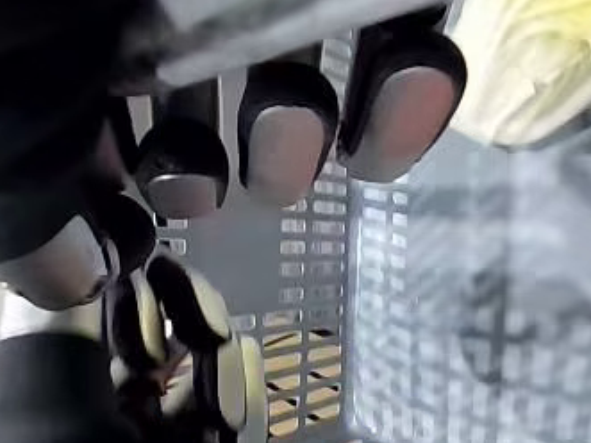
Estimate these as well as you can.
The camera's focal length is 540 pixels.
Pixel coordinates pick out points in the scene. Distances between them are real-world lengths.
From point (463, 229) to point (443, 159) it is 4.1 cm.
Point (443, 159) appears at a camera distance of 33.1 cm.
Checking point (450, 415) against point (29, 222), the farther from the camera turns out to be point (450, 415).
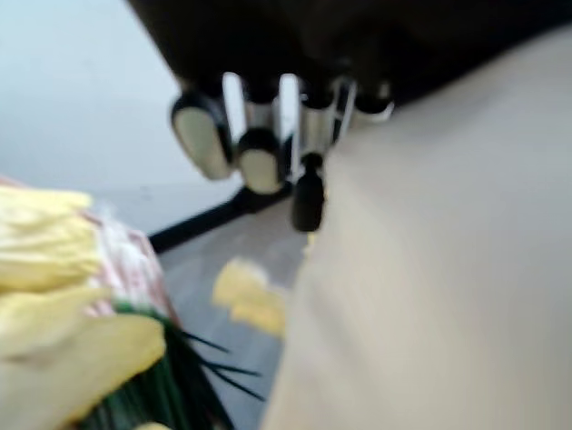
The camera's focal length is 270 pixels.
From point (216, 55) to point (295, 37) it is 2.2 cm.
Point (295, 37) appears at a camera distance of 6.4 cm.
